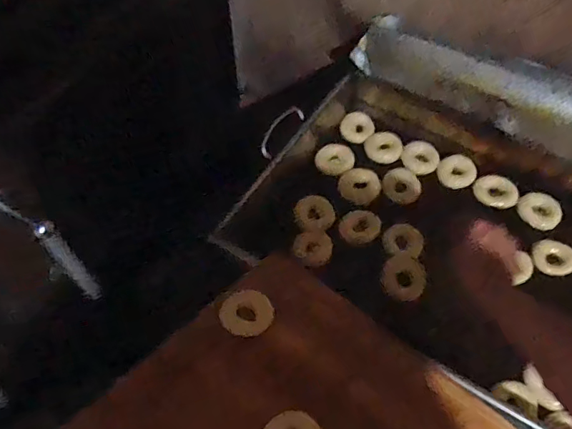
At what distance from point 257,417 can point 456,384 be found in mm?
274

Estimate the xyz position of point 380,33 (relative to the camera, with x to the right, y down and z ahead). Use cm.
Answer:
(19.0, -36.2, 96.3)

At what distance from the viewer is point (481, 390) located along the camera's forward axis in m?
0.654

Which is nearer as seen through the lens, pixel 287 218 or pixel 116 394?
pixel 116 394

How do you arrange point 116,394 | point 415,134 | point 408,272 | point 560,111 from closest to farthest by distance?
point 116,394, point 408,272, point 560,111, point 415,134

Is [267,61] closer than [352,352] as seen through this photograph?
No

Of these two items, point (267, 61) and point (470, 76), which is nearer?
point (470, 76)

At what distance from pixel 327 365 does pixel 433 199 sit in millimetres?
467

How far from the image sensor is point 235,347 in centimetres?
63.4

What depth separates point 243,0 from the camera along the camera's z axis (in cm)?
115.2

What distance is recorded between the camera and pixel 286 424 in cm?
57.7

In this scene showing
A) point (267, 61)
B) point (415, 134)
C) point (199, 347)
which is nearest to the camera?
point (199, 347)

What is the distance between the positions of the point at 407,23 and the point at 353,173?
1.010 ft

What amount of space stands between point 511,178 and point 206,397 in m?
0.725

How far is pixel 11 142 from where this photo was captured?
27.29 inches

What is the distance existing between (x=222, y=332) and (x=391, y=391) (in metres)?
0.234

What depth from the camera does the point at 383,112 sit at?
1.022 metres

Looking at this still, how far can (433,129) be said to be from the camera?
99.4 cm

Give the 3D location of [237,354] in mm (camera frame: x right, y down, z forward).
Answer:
(-62, 181, 628)

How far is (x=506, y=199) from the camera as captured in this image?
0.935 m

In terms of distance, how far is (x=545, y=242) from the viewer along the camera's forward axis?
89.0 cm

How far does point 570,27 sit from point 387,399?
0.693m

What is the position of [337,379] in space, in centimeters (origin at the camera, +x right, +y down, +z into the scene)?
(6.7, 21.3, 62.5)
